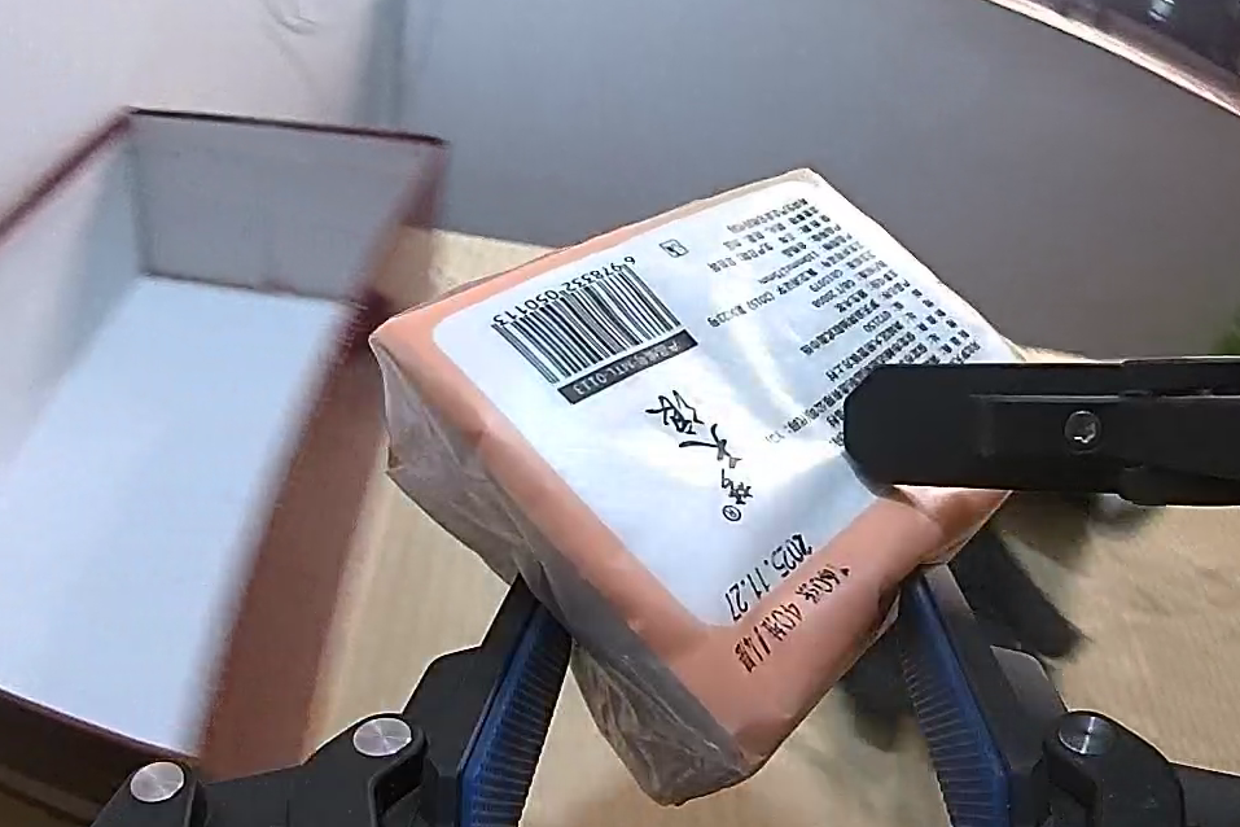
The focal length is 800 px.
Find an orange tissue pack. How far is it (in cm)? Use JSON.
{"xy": [674, 449], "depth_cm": 11.2}
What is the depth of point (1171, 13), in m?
1.45
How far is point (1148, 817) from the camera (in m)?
0.06
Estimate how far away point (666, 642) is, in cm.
9.5
